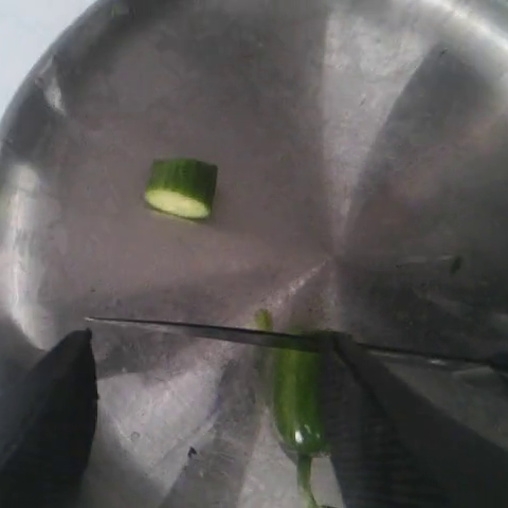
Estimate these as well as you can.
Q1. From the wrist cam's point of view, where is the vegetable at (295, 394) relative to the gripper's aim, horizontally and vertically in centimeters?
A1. right: 3 / down: 3

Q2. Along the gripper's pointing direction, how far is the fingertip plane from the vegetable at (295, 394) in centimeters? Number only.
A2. 3

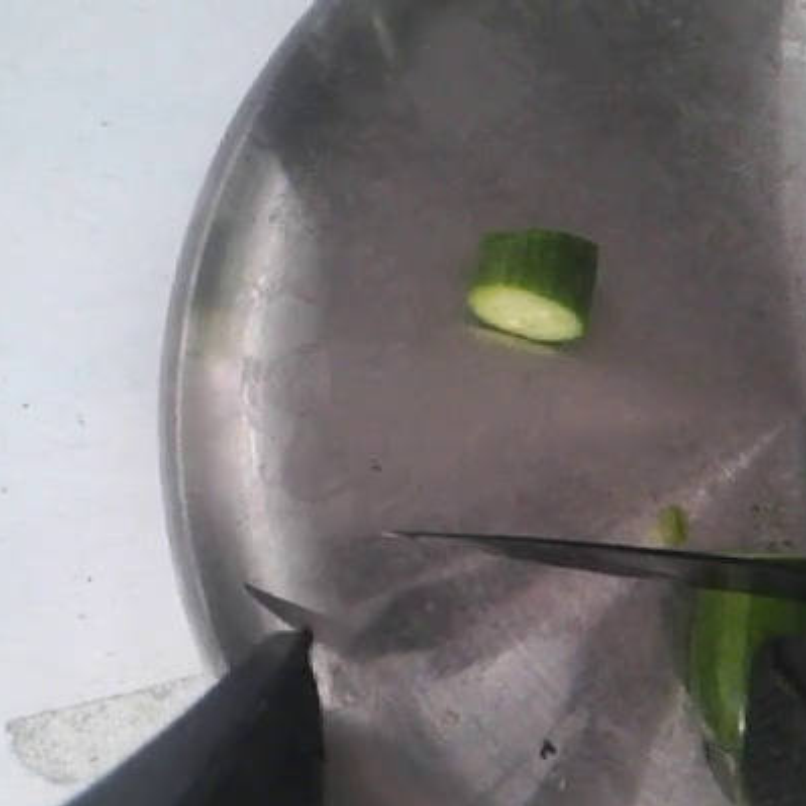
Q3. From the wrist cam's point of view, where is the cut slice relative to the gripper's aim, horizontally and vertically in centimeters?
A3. left: 0 / up: 4

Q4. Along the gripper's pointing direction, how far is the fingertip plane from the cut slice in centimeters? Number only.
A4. 6

